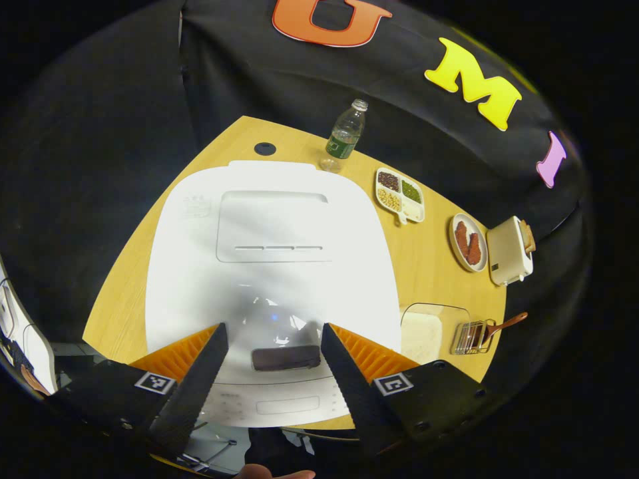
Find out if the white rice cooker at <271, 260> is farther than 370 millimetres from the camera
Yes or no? no
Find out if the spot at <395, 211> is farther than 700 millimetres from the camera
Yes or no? no
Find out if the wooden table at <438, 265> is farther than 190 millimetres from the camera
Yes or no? yes
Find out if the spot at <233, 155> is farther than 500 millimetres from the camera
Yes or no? no
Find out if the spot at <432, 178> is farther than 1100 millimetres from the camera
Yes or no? no
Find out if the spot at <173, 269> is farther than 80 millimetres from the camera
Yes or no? yes
